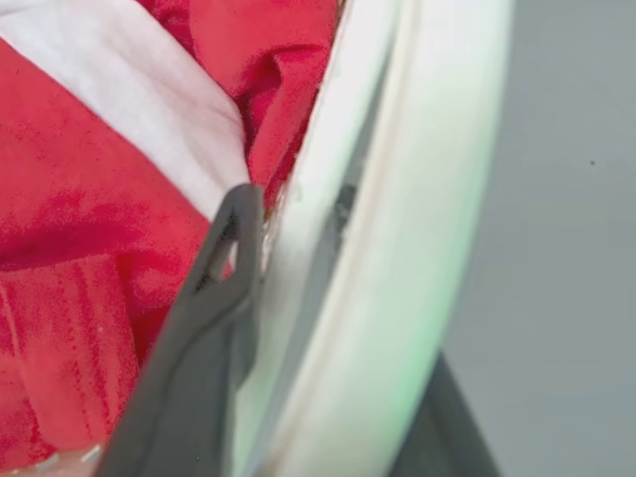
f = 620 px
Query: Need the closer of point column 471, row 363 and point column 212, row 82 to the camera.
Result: point column 212, row 82
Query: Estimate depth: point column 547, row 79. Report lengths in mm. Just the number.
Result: 346
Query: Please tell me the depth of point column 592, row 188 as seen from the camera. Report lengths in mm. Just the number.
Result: 350
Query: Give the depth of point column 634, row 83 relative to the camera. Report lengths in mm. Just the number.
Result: 344
